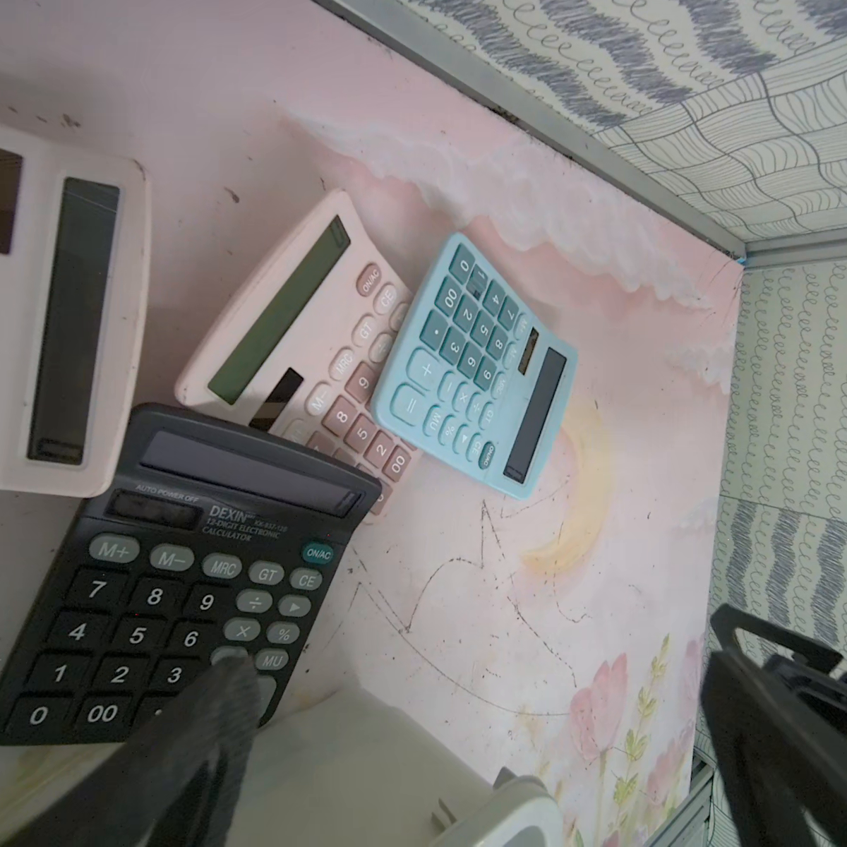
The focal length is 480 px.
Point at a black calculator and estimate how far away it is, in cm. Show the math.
Location: (190, 574)
Edges: (112, 740), (263, 432)
Apparent span = √((263 - 112)² + (740 - 432)²) = 343 px
Actual span ≈ 14.4 cm
Distance from the camera = focal length · actual span / apparent span = 480 · 14.4 / 343 = 20.2 cm
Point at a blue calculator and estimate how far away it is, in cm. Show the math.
Location: (478, 377)
Edges: (441, 458), (520, 300)
Apparent span = √((520 - 441)² + (458 - 300)²) = 177 px
Actual span ≈ 11.5 cm
Distance from the camera = focal length · actual span / apparent span = 480 · 11.5 / 177 = 31.2 cm
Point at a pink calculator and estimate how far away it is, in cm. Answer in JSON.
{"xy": [289, 357], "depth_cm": 23.1}
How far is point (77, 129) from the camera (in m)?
0.195
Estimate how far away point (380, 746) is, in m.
0.238
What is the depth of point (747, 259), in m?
0.694
